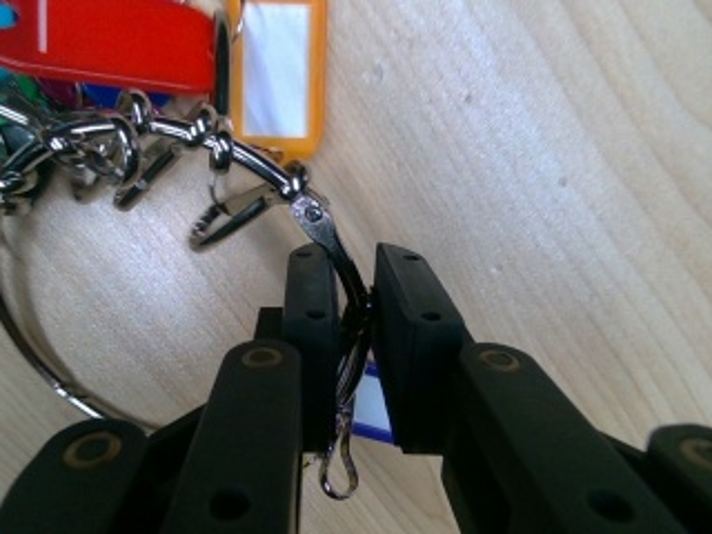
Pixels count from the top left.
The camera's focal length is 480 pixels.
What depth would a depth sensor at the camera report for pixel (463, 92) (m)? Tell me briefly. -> 0.118 m, roughly.
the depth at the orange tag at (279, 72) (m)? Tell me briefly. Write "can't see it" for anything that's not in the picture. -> Around 0.093 m.
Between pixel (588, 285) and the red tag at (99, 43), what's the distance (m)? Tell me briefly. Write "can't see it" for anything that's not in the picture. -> Around 0.129 m.
